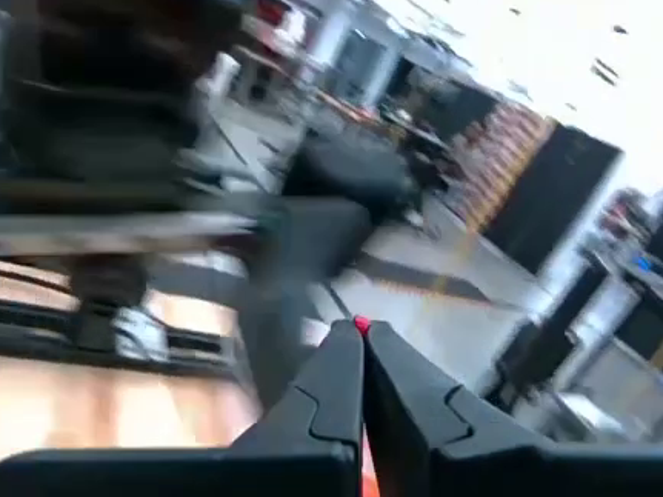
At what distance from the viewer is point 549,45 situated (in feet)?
15.066

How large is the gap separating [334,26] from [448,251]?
262.7cm

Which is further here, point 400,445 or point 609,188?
point 609,188

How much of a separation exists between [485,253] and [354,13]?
2792 mm

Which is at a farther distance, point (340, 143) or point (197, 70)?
point (340, 143)

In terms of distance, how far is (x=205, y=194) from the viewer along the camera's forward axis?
157 millimetres

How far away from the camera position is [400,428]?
0.237ft

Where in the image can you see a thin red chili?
[362,323]

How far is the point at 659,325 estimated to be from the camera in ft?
11.063

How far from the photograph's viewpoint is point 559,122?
4.689 metres

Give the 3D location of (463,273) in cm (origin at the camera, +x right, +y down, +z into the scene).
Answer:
(131.1, 24.8, 501.9)

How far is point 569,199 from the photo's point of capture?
4728 millimetres

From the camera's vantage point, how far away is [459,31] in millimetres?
4973

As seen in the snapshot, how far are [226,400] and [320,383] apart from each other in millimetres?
592

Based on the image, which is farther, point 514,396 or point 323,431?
point 514,396

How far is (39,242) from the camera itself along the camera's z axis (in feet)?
0.433

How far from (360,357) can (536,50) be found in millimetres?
5283

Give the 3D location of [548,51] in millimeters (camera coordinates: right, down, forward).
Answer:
(1961, -1781, 4612)
